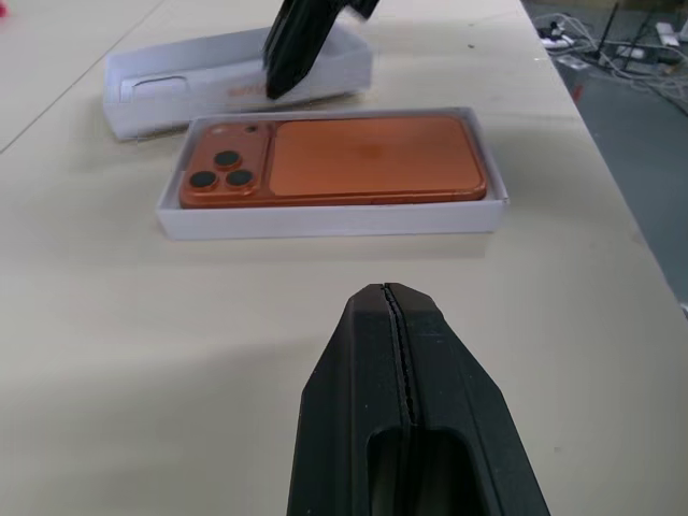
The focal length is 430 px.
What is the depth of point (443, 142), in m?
0.246
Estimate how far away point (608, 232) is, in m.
0.225
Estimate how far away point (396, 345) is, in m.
0.070
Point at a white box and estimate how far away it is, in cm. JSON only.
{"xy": [467, 215], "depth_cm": 21.8}
